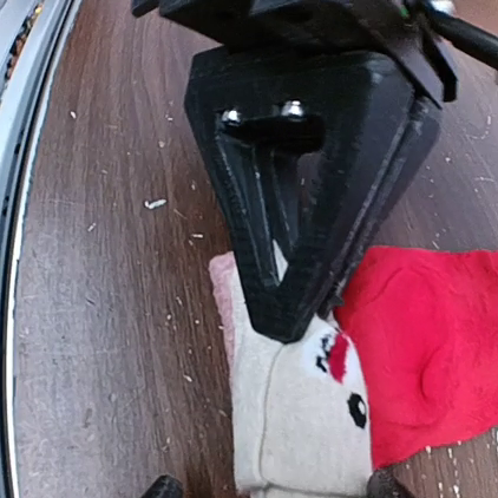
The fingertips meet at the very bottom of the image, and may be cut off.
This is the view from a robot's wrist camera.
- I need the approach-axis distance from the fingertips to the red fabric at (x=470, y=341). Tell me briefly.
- The red fabric at (x=470, y=341): 2.7 in.
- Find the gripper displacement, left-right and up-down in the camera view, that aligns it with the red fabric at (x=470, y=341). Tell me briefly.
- That's 3.3 in right and 0.1 in up.
